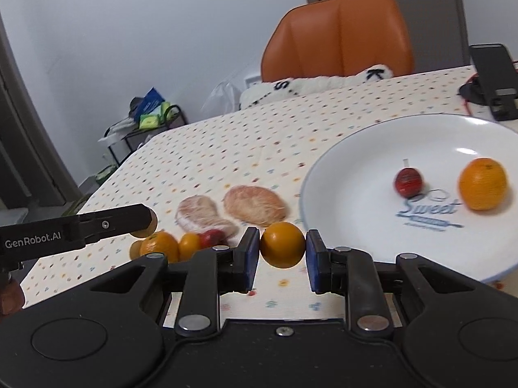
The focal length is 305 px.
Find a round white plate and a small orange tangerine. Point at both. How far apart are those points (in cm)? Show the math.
Round white plate: at (357, 162), depth ≈ 28.1 cm
Small orange tangerine: at (282, 245), depth ≈ 12.7 cm
Offset in the image plane ≈ 7.8 cm
Depth offset = 28.1 − 12.7 = 15.4 cm
Straight-line distance = √(offset in the image plane² + depth offset²) = √(7.8² + 15.4²) = 17.3 cm
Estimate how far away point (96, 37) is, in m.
1.76
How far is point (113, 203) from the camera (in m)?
0.41
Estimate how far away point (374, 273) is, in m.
0.08
